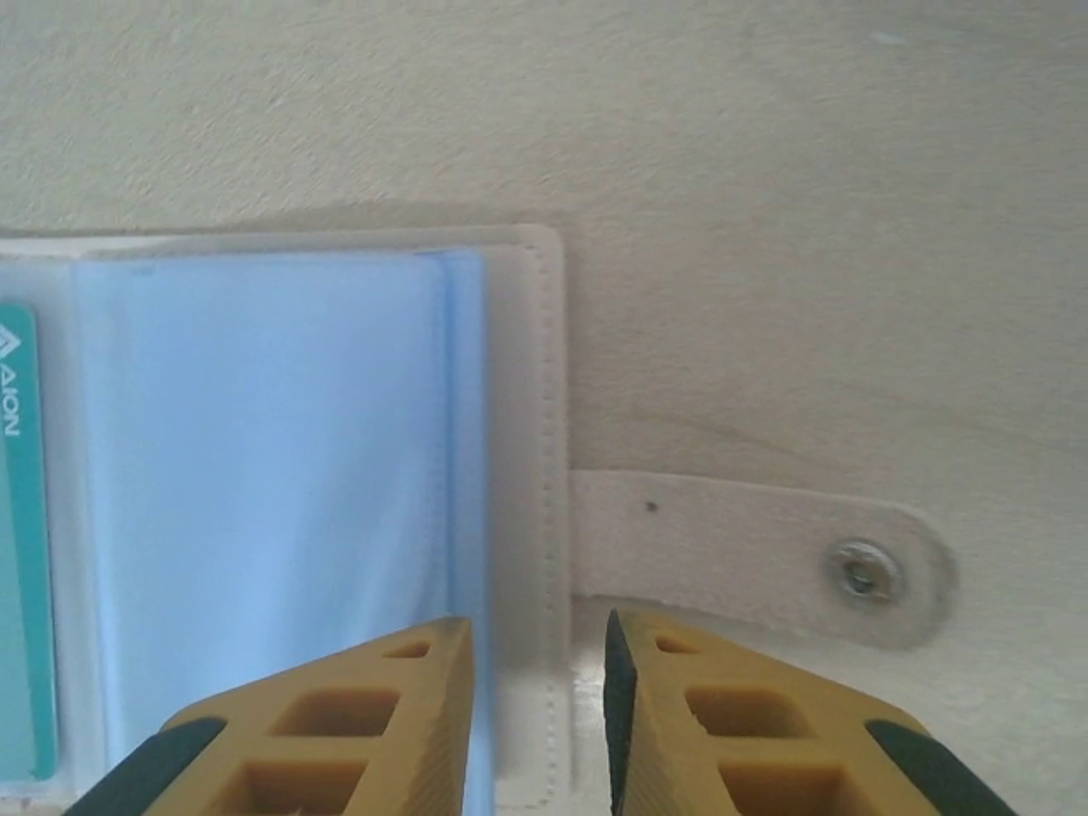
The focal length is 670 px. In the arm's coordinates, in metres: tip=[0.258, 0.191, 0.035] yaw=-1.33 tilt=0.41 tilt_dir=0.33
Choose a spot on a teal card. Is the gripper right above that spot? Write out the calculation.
Teal card: pixel (28, 709)
Going straight down, the gripper lands at: (551, 589)
Error right in the picture: about -0.096 m
Error up in the picture: about -0.023 m
Picture right, in the arm's axes = (cos(yaw), sin(yaw)) = (cos(-1.33), sin(-1.33)) = (0.238, -0.971)
Picture up, in the arm's axes = (-sin(yaw), cos(yaw)) = (0.971, 0.238)
Move = error right * picture right + error up * picture up = -0.096 * (0.238, -0.971) + (-0.023) * (0.971, 0.238) = (-0.045, 0.088) m
Goal = tip + move = (0.258, 0.191) + (-0.045, 0.088) = (0.213, 0.279) m
Length of the move = sqrt((-0.045)^2 + 0.088^2) = 0.099 m
Lined up (within 0.02 m)? 0.099 >= 0.02, so no
